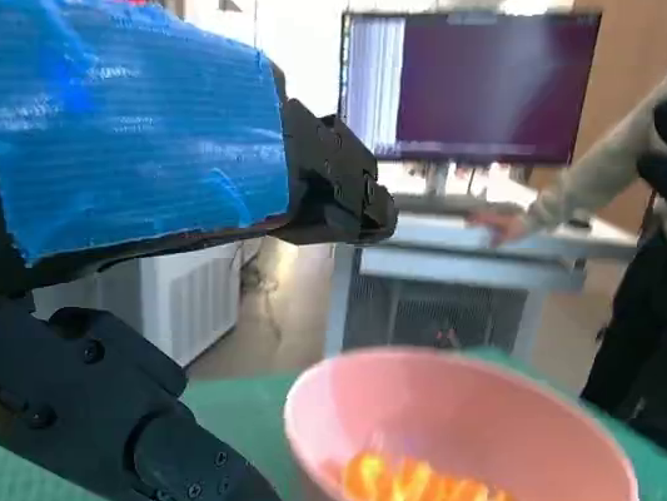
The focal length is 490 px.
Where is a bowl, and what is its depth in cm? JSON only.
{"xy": [453, 411], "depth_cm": 36.7}
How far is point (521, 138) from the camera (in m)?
1.21
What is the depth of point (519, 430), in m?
0.34
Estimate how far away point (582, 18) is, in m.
1.10
